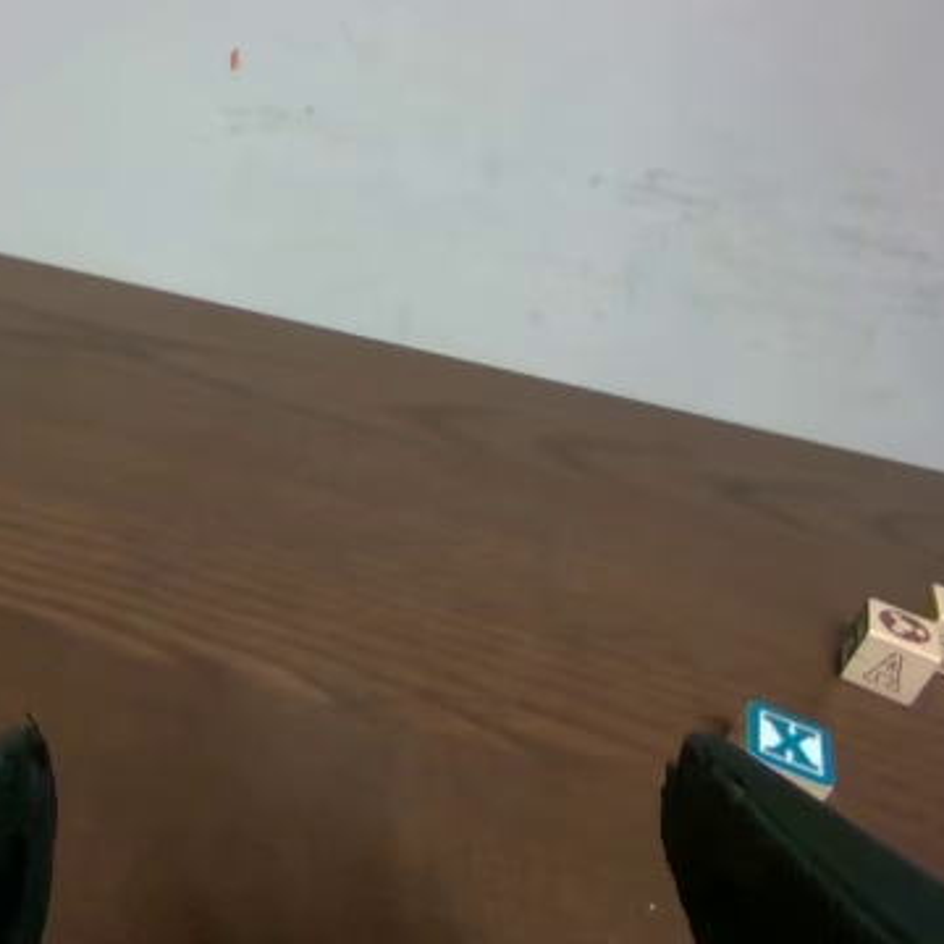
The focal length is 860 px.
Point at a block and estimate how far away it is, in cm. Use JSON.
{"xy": [890, 651], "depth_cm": 36.9}
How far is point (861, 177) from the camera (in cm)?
51.2
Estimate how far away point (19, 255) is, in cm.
63.6
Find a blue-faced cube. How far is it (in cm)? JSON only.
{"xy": [785, 738], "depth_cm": 30.3}
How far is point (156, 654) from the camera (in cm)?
32.9
